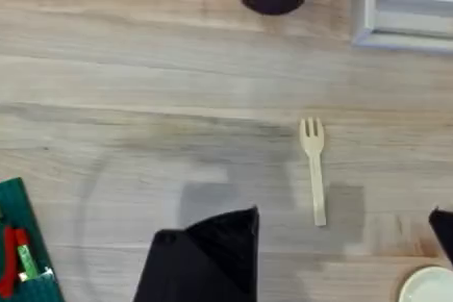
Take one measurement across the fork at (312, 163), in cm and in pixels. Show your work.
Physical size ≈ 10.7 cm
Edge pixels: (311, 117), (314, 219)
Apparent size = √((314 − 311)² + (219 − 117)²) = 102 px
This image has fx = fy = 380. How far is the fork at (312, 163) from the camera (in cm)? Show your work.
Distance from the camera = focal length × physical size / apparent size = 380 × 10.7 / 102 = 39.9 cm
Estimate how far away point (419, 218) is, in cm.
41.1
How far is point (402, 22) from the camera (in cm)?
39.9
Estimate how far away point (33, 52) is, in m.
0.369
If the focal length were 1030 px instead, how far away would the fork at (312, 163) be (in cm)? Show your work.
Distance from the camera = focal length × physical size / apparent size = 1030 × 10.7 / 102 = 108.0 cm
